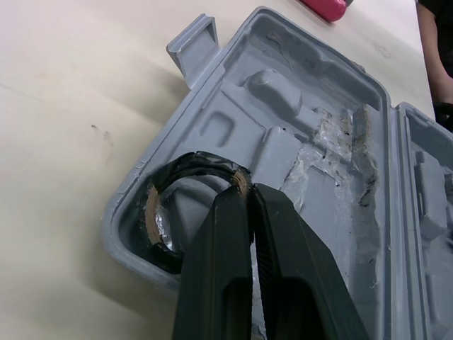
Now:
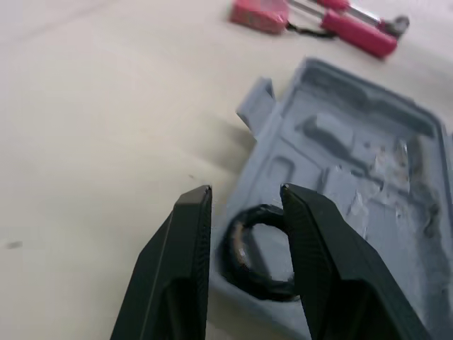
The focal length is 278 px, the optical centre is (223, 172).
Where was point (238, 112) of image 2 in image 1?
[170, 51]
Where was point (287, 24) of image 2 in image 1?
out of view
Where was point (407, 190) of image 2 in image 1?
[348, 160]
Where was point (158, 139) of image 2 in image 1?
[68, 77]
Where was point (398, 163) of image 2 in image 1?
[343, 132]
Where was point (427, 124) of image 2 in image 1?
[375, 94]
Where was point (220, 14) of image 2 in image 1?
out of view
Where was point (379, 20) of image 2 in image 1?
out of view
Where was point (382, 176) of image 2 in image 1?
[326, 143]
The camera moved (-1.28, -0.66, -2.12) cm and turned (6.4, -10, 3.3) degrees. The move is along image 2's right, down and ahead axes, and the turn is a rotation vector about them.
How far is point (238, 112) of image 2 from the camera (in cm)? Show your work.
In image 1: (170, 51)
Lens distortion: small
With the camera's turn undone = (170, 51) rotated by (-6.4, 10, -3.3) degrees = (215, 90)
Disparity in x = 215 - 238 = -23 px
Pixels from centre = 215 - 223 = -8 px
Depth = (focal length · move right - pixels from centre · move ahead) / disparity = (278 · (-1.28) - (-8) · (-2.12)) / (-23) = (-355.84 - 16.96) / (-23) = -372.8 / (-23) = 16.2 cm
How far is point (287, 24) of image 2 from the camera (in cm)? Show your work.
In image 1: out of view, so can't triangulate
Depth by eye ≈ 29.0 cm
